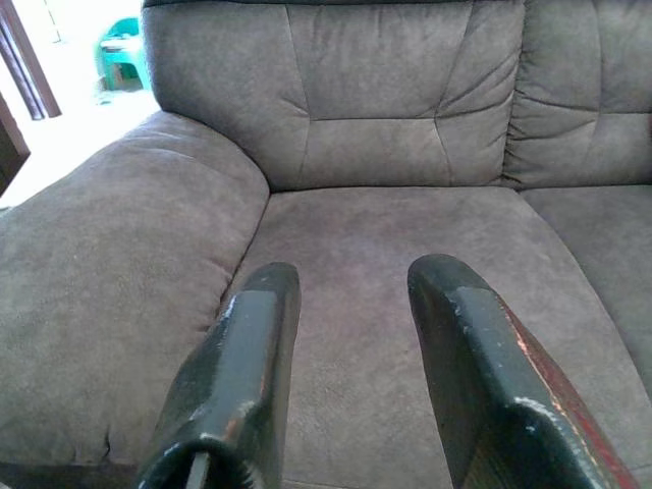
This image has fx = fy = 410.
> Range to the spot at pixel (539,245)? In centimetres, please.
I'd say 58.7 cm.
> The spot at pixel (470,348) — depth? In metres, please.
Somewhere near 0.064 m.
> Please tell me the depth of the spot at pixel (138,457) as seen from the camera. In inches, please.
Estimated at 14.1 in.
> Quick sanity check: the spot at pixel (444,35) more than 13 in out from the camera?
yes
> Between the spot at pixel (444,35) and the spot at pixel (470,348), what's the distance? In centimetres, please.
They're about 74.2 cm apart.
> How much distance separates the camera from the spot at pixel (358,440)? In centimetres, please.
39.5 cm or so.
